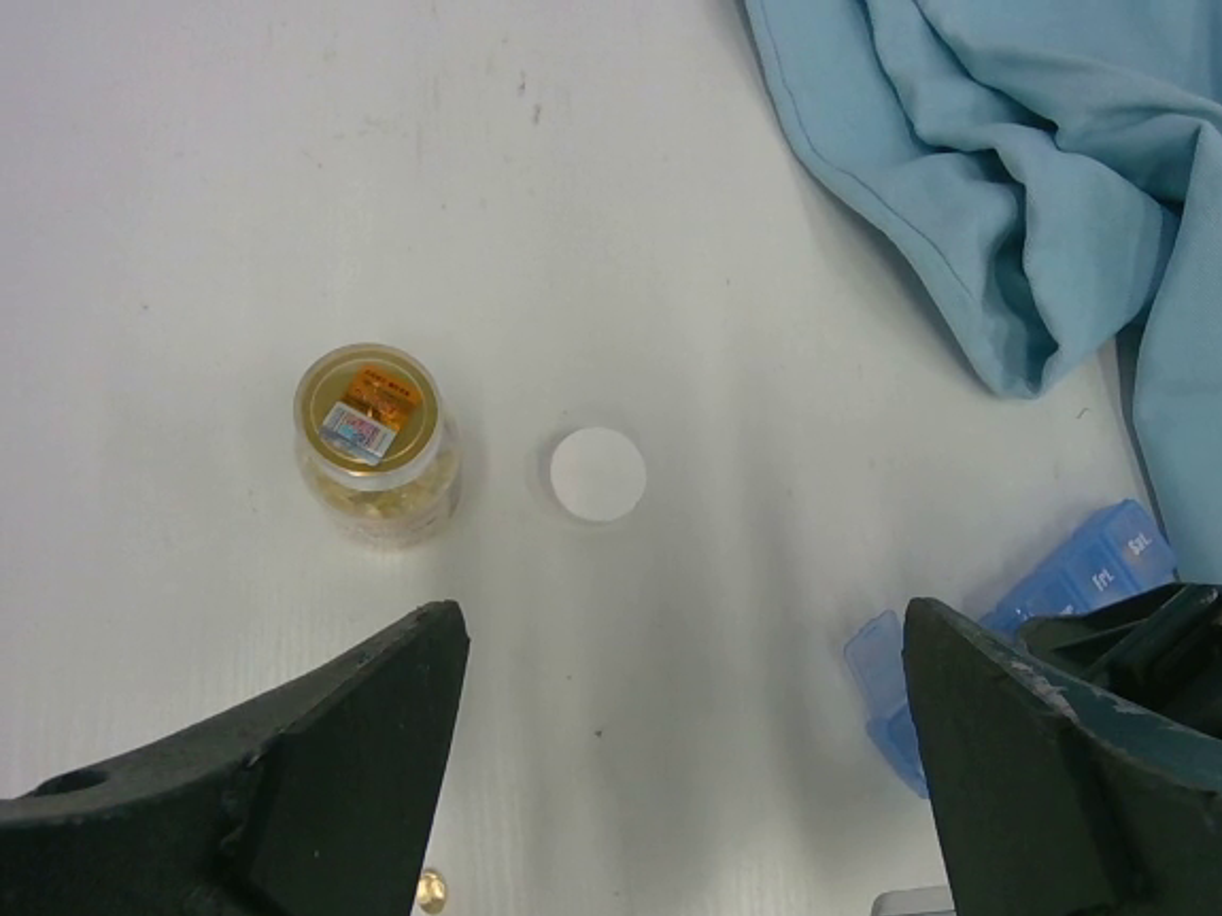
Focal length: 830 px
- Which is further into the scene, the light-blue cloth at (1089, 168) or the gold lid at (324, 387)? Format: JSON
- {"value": "light-blue cloth"}
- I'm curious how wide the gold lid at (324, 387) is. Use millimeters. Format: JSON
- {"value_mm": 37}
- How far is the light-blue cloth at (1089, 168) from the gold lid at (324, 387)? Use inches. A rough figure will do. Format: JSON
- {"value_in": 14}
